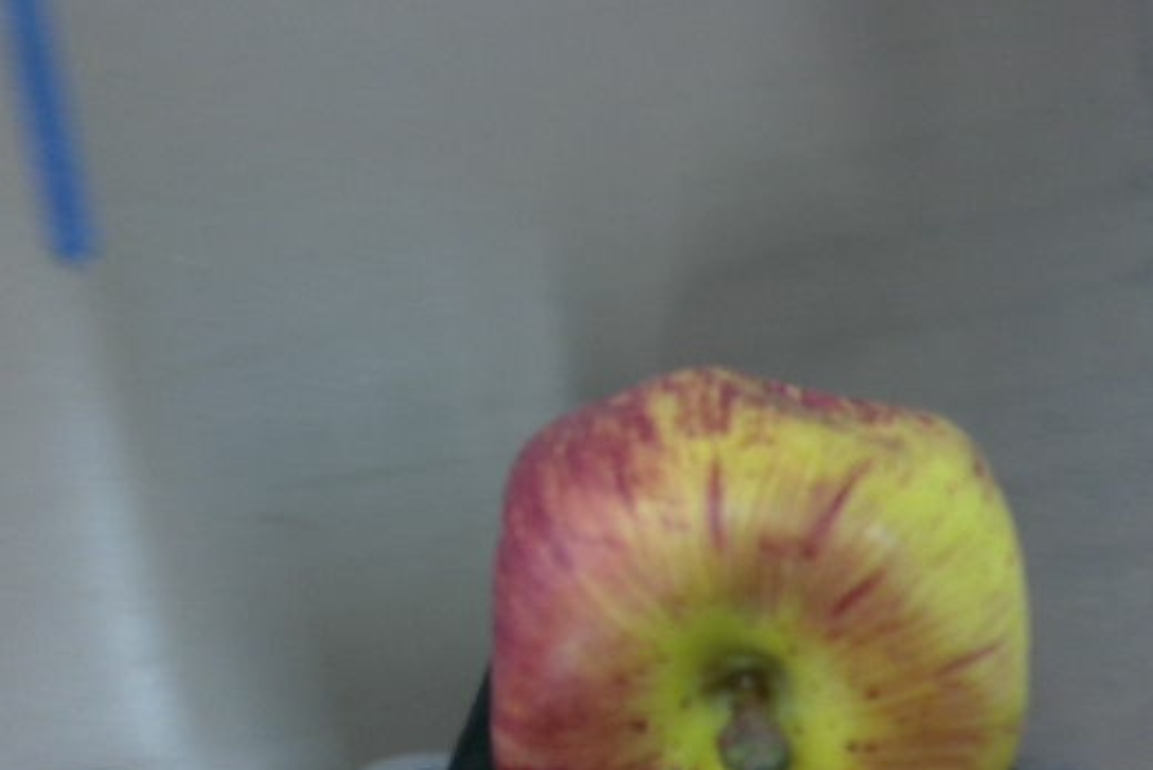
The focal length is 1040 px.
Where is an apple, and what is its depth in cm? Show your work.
Pixel: (759, 671)
Endpoints: (495, 635), (1027, 635)
Size in pixels = 1027 - 495 = 532 px
Physical size ≈ 5.8 cm
Depth = focal length × physical size / size in pixels = 1040 × 5.8 / 532 = 11.3 cm
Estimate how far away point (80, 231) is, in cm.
20.1
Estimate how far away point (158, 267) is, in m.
0.20
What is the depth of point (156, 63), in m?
0.20
